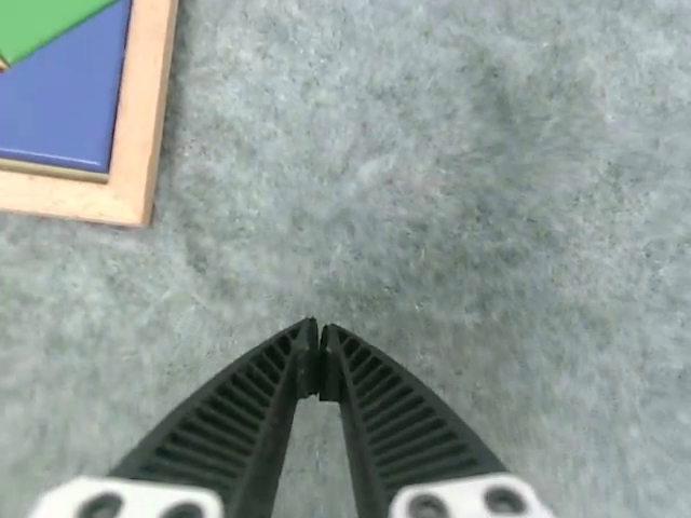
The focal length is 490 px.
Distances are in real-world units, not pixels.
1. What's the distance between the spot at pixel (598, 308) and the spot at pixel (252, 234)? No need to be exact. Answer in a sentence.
Going straight from the spot at pixel (598, 308) to the spot at pixel (252, 234) covers 11 cm.
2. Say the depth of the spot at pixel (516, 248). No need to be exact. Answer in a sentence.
Measured from the camera, the spot at pixel (516, 248) is 15 cm away.
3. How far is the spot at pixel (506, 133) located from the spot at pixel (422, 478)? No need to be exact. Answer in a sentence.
The 3D distance between the spot at pixel (506, 133) and the spot at pixel (422, 478) comes to 11 cm.
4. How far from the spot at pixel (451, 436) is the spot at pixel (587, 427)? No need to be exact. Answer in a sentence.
The Euclidean distance from the spot at pixel (587, 427) to the spot at pixel (451, 436) measures 9 cm.
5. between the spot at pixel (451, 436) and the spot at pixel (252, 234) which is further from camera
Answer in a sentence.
As for the spot at pixel (451, 436) and the spot at pixel (252, 234), the farther away is the spot at pixel (252, 234).
